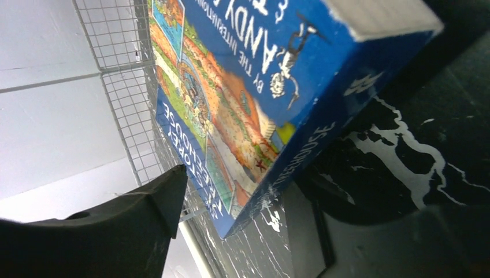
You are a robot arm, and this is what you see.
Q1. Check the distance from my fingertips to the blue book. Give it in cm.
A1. Approximately 9.2 cm

